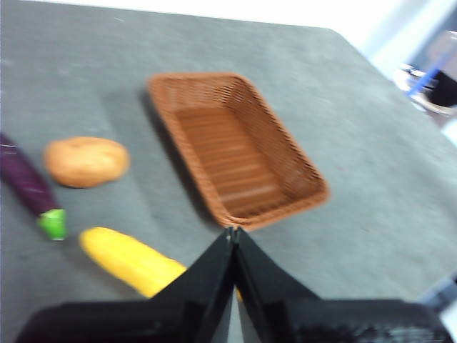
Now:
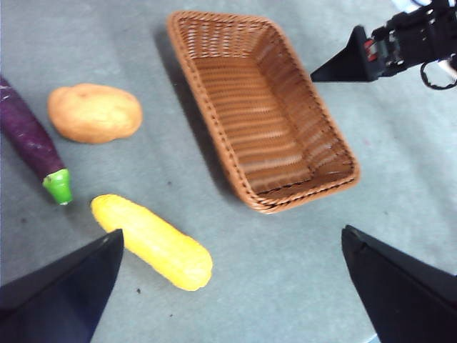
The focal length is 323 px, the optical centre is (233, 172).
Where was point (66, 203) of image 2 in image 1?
[61, 239]
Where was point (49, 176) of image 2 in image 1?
[46, 215]
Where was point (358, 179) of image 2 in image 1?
[329, 197]
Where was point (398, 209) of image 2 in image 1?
[377, 226]
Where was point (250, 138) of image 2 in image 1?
[228, 173]
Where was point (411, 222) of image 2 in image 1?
[393, 238]
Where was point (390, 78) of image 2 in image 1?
[360, 114]
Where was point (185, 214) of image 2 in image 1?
[170, 243]
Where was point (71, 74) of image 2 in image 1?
[66, 133]
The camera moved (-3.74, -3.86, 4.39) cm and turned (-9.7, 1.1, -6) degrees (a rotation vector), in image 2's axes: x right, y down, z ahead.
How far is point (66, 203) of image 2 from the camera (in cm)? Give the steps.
Match in image 1: (61, 239)
Lens distortion: small
Corrected for the turn = (61, 239) rotated by (9.7, -1.1, 6) degrees = (53, 165)
Parallax in y = 165 - 203 = -38 px
Pixels from centre = 165 - 172 = -7 px
Depth = (focal length * move down - pixels from centre * move ahead) / parallax = (323 * (-3.86) - (-7) * 4.39) / (-38) = (-1246.78 - (-30.73)) / (-38) = -1216.05 / (-38) = 32.0 cm
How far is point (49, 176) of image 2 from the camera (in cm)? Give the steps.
Match in image 1: (46, 215)
Lens distortion: small
Corrected for the turn = (46, 215) rotated by (9.7, -1.1, 6) degrees = (38, 140)
Parallax in y = 140 - 176 = -36 px
Pixels from centre = 140 - 172 = -32 px
Depth = (focal length * move down - pixels from centre * move ahead) / parallax = (323 * (-3.86) - (-32) * 4.39) / (-36) = (-1246.78 - (-140.48)) / (-36) = -1106.3 / (-36) = 30.7 cm
